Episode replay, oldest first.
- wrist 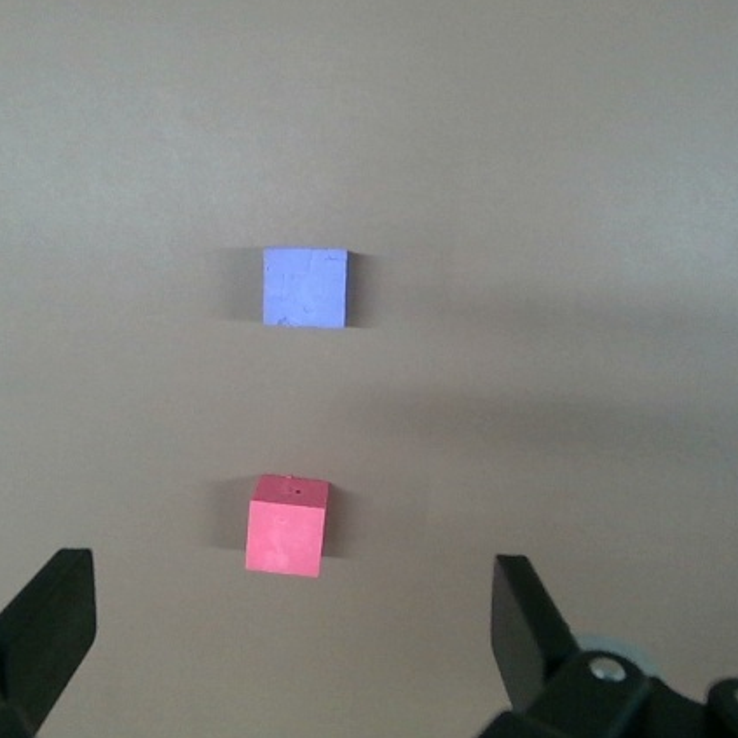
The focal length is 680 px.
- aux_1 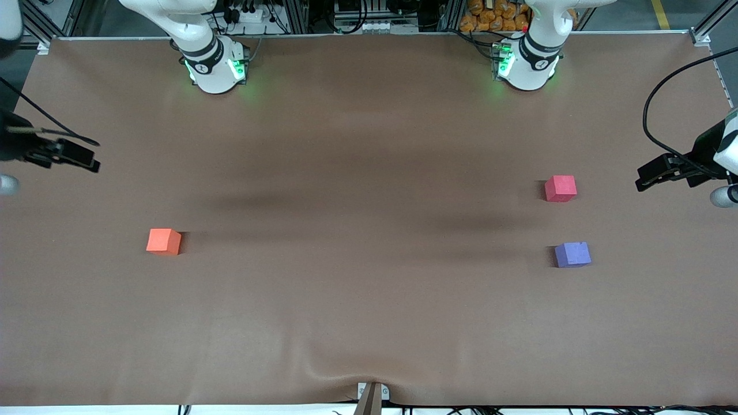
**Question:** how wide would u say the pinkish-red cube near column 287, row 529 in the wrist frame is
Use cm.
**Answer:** ~6 centimeters

